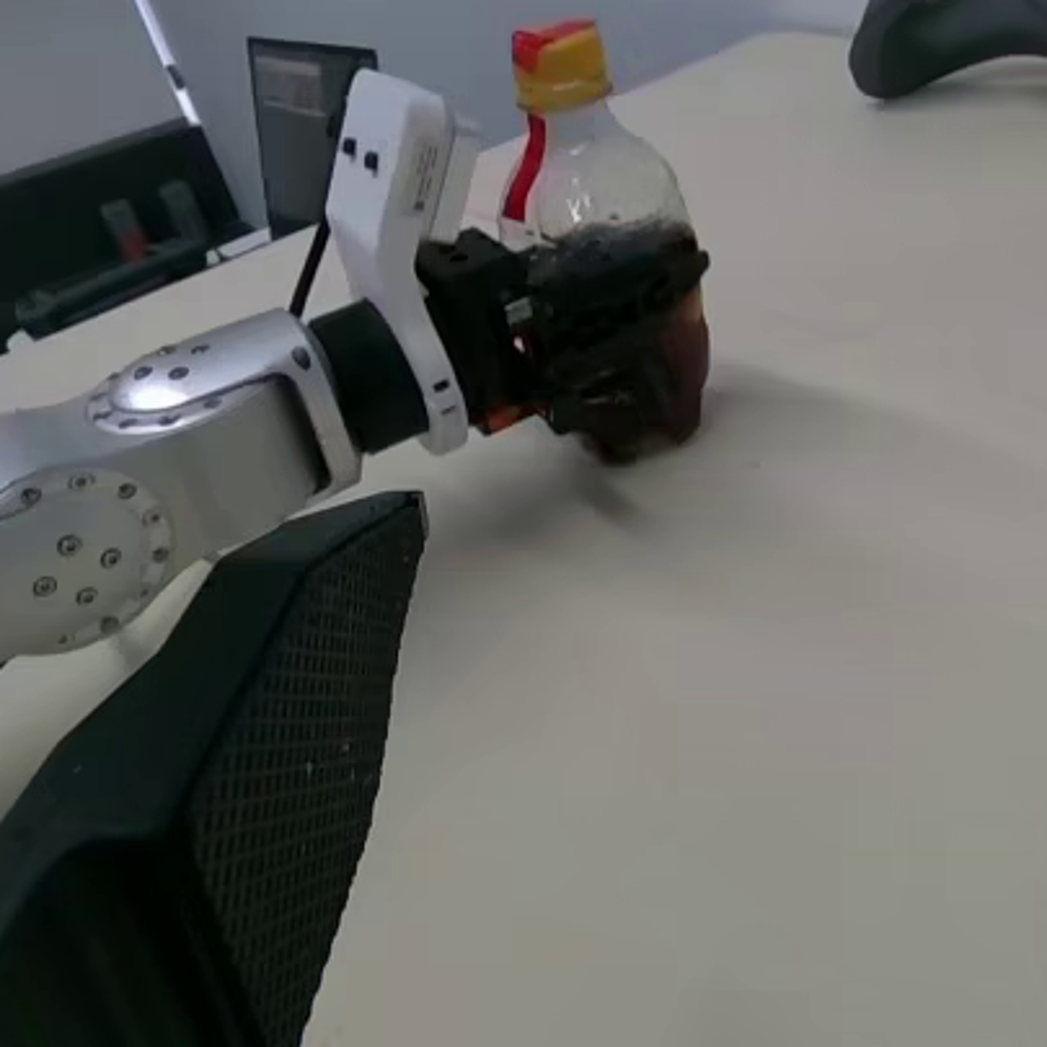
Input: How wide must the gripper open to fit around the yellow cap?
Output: ~2.9 centimetres
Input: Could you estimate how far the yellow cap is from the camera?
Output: ~31.6 centimetres
